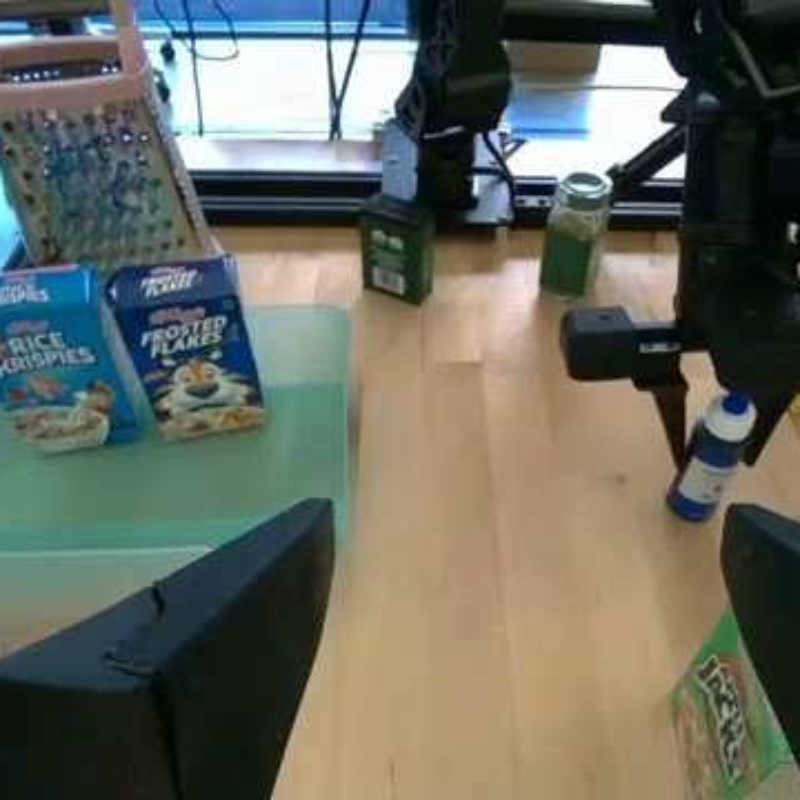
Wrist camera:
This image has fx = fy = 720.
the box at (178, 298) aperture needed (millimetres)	73
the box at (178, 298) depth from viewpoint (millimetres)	429
